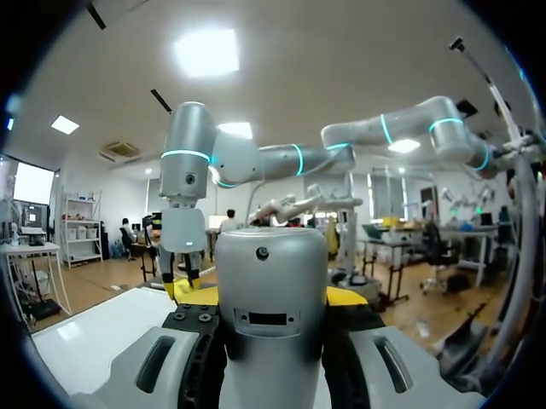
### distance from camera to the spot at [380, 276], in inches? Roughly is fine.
Estimated at 97in.

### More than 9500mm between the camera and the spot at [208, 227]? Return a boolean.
False

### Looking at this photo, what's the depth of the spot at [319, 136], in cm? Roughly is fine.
Approximately 330cm.

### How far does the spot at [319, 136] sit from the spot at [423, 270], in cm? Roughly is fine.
I'd say 328cm.

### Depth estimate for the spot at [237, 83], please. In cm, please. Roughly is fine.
The depth is 179cm.

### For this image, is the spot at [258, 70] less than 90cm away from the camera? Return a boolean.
False

